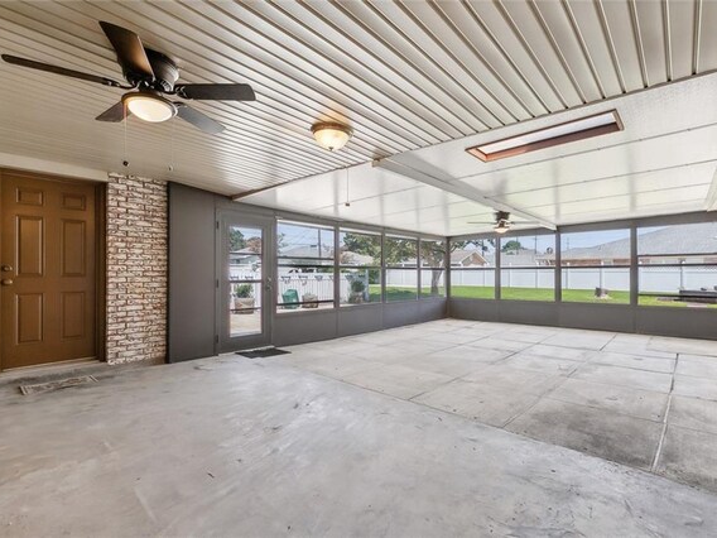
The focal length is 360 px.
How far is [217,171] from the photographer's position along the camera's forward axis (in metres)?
4.84

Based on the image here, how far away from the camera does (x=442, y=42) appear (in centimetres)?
217

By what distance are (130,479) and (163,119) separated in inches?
95.1

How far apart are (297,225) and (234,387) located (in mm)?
3872

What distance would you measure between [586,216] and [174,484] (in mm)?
8783

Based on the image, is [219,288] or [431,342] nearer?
[219,288]

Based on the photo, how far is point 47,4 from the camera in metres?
1.89

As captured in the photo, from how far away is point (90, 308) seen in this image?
5.08 m

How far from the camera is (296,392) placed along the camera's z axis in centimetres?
416

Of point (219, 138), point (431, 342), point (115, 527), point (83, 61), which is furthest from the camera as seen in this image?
point (431, 342)

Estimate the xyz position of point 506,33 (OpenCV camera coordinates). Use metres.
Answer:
(0.86, -1.36, 2.08)

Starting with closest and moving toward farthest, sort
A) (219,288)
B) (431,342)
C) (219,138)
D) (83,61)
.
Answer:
(83,61) → (219,138) → (219,288) → (431,342)

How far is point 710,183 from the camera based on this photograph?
518 cm

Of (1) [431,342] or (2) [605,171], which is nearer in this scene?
(2) [605,171]

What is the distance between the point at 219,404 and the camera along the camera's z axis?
3.72m

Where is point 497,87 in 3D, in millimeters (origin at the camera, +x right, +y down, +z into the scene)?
(1021, -1325, 2625)

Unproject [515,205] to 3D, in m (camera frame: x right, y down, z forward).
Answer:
(2.93, -1.19, 6.68)

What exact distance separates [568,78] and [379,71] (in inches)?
51.5

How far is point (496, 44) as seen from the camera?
2.19m

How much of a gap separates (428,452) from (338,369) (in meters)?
2.64

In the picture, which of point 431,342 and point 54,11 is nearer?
point 54,11

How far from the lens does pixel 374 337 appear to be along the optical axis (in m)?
8.02

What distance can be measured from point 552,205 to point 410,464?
584cm
